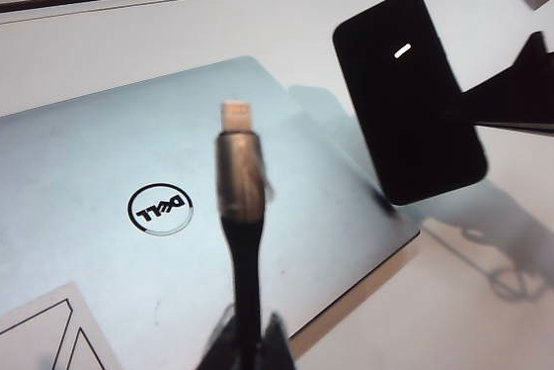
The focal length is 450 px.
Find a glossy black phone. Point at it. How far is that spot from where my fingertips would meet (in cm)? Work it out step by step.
Where the fingertips would meet: at (251, 331), depth ≈ 9.5 cm
Glossy black phone: at (427, 152), depth ≈ 33.6 cm
Forward = object depth - fingertip depth = 33.6 - 9.5 = 24.1 cm
Right of the fingertips ≈ 10.8 cm
Down from the fingertips ≈ -3.7 cm
Straight-line distance = √(forward² + right² + down²) = √(24.1² + 10.8² + (-3.7)²) = 26.7 cm
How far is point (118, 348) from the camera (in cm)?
22.9
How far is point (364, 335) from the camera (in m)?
0.296
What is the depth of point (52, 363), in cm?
21.6
